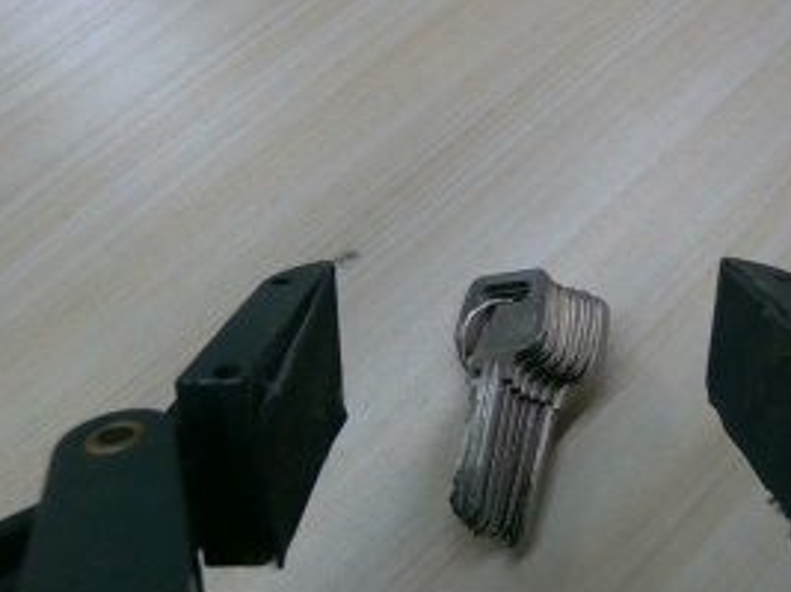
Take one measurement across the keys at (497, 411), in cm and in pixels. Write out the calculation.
True size ~ 4.9 cm
Endpoints: (454, 514), (552, 282)
Size in pixels = sqrt((552 - 454)**2 + (514 - 282)**2) = 252 px
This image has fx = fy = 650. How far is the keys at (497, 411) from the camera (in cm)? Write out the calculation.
Distance from the camera = focal length * true size / size in pixels = 650 * 4.9 / 252 = 12.6 cm
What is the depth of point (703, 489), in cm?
12.8
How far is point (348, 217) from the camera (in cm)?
16.5
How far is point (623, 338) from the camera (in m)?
0.143
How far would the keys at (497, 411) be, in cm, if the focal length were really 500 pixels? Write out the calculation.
Distance from the camera = focal length * true size / size in pixels = 500 * 4.9 / 252 = 9.7 cm
